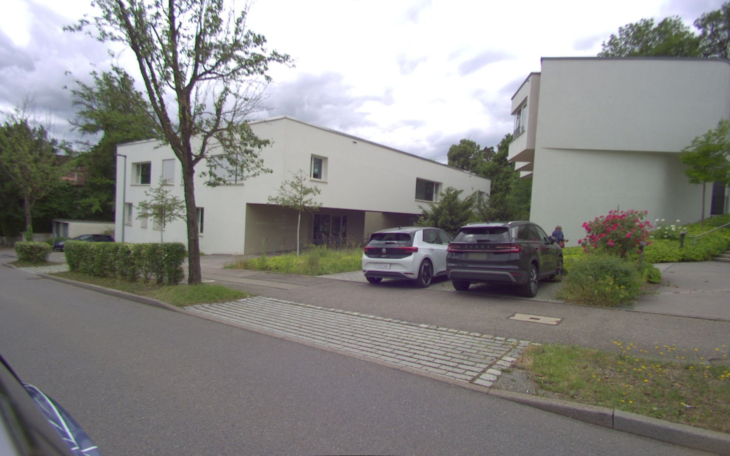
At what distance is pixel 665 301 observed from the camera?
7595 millimetres

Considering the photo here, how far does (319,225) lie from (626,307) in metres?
31.1

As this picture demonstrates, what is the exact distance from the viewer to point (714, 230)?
49.7 feet

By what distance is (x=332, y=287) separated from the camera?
1031 cm

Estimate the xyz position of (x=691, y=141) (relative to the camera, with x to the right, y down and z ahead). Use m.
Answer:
(14.60, -3.65, 16.69)

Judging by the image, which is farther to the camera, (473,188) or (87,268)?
(473,188)

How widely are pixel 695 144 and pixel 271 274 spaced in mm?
18519

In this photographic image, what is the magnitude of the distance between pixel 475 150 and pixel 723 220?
48.7 meters

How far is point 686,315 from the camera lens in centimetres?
649

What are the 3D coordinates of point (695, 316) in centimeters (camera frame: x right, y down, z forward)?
(566, 148, 639)

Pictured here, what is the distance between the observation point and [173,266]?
9559mm

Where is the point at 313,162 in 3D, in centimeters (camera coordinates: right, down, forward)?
(-273, -371, 2262)

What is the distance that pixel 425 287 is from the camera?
9500 mm

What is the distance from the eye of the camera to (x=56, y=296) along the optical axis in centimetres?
957

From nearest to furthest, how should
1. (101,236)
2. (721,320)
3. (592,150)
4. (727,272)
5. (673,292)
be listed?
(721,320), (673,292), (727,272), (592,150), (101,236)

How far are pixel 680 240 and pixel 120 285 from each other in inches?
765

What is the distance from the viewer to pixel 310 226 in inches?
1055

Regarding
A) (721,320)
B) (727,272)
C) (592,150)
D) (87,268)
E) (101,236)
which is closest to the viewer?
(721,320)

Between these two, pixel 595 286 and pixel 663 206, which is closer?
pixel 595 286

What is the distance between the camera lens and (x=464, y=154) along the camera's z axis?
61706mm

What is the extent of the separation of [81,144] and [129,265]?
40076 mm

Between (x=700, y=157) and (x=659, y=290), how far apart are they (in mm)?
11400

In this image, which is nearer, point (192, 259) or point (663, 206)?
point (192, 259)
